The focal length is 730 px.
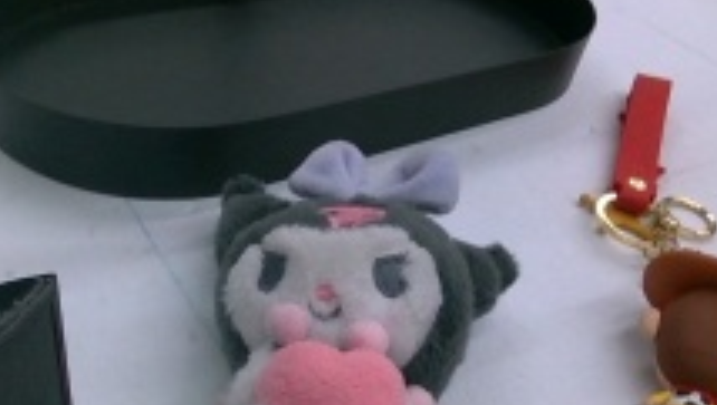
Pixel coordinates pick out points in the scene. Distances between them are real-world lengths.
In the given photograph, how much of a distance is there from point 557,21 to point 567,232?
0.172 m

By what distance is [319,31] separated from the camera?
0.367 metres

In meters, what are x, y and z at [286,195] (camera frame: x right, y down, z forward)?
(-0.027, -0.002, 0.266)

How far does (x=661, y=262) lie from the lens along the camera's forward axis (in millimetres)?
233

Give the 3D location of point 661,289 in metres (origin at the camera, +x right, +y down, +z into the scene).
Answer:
(0.095, 0.028, 0.233)

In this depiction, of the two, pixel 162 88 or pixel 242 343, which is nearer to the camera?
pixel 242 343

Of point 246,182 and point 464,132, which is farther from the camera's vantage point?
point 464,132

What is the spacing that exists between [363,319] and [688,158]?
0.767ft

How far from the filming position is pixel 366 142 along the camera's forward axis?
0.941 ft

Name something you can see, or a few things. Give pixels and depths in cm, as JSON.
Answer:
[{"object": "plush toy", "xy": [336, 373], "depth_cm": 14.0}]

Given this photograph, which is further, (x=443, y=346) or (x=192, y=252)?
(x=192, y=252)

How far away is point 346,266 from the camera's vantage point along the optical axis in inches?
6.56

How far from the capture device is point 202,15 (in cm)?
35.8

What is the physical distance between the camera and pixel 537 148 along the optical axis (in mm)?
320

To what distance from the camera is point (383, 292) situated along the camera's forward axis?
16.4 centimetres

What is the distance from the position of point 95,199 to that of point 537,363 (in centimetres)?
15.6

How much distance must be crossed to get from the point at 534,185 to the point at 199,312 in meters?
0.149

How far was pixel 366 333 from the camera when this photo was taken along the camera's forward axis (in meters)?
0.155
